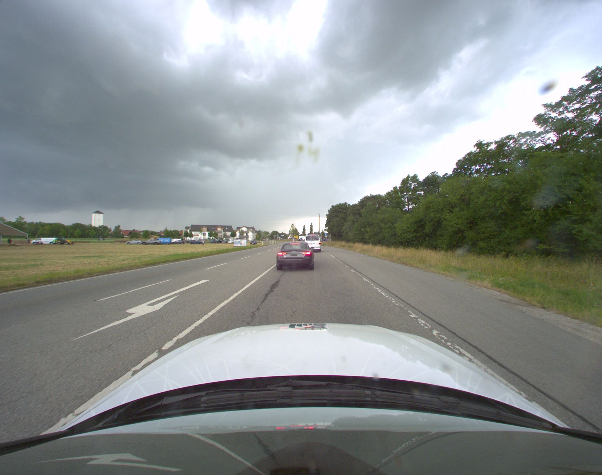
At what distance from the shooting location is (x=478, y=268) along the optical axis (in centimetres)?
1118

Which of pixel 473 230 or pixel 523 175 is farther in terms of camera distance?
pixel 473 230

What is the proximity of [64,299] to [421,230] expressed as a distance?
28.2m

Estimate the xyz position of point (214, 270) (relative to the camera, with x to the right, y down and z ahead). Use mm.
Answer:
(-4284, 1645, 11412)

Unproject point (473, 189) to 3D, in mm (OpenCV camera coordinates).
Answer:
(13705, -3742, 17931)

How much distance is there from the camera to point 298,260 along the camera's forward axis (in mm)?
10226

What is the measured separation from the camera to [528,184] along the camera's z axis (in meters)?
12.1

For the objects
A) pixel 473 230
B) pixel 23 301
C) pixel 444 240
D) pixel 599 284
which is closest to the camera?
pixel 23 301

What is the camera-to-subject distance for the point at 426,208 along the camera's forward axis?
20.2m

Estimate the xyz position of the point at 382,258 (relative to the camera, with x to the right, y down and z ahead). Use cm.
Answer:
(680, 171, 1891)

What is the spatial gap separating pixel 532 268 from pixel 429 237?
15.8 metres

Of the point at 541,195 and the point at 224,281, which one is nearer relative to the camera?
the point at 224,281

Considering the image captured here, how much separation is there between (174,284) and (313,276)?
503 cm

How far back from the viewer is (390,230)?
2778cm

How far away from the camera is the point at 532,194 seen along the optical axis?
11.6m

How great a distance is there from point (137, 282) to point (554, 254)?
20.7 m

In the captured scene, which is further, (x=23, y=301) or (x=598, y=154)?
(x=598, y=154)

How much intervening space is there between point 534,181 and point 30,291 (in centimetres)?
2168

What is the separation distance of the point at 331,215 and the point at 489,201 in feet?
213

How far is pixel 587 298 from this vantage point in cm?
556

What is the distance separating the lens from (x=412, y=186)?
4070cm

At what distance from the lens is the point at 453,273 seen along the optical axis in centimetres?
1028

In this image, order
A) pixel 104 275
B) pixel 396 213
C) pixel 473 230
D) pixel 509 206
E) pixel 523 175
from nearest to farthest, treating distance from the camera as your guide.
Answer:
pixel 104 275, pixel 523 175, pixel 509 206, pixel 473 230, pixel 396 213
